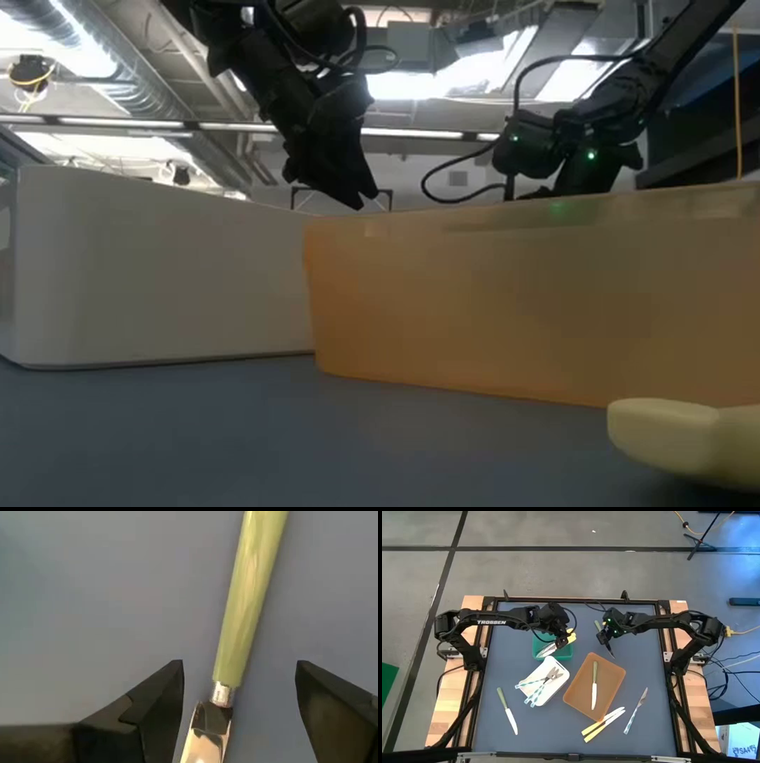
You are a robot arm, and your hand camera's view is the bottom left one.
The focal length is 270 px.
Aiming the tool tip at the olive-green-handled knife at (246, 589) without moving forward requires 0.4 centimeters right and 3.0 centimeters up.
The approach depth from the fingertips to the olive-green-handled knife at (246, 589) is about 2.2 centimeters.
